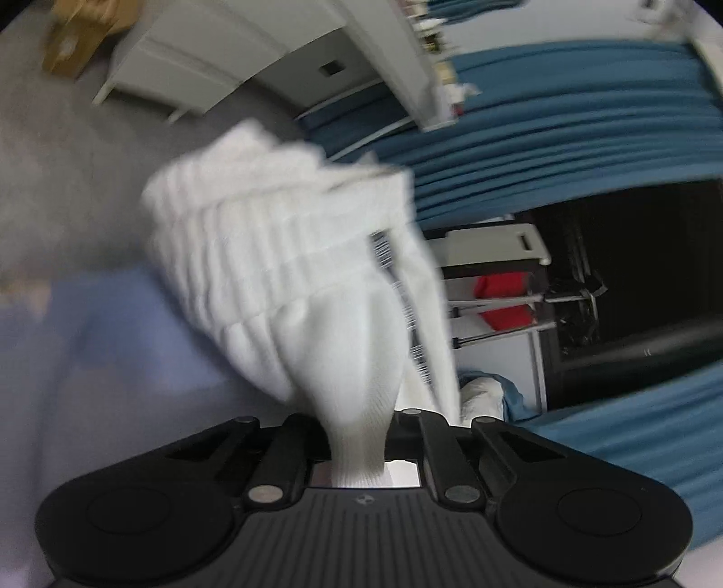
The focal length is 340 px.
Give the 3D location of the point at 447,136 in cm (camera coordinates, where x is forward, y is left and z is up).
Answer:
(141.5, -37.9, 84.0)

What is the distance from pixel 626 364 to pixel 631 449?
1.498 ft

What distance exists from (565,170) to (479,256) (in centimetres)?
68.8

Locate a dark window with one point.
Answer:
[633, 281]

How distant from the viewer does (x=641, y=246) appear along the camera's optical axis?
1279 millimetres

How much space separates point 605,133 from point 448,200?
2.929ft

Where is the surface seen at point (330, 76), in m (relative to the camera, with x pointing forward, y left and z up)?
(1.307, 0.179, 1.127)

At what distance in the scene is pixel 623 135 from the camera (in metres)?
1.079

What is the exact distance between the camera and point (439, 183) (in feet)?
4.766

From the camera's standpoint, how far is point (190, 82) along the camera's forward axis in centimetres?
64.7

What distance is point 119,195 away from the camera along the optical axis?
65.5 cm

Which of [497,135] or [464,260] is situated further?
[497,135]

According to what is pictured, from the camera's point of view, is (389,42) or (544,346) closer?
(389,42)

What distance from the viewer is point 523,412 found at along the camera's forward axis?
4.484 feet

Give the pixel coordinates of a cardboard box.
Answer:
(76,40)

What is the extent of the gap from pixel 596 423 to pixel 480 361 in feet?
2.242

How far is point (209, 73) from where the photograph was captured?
2.126 feet

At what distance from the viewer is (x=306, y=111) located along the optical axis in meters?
1.546

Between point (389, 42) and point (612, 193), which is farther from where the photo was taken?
point (612, 193)
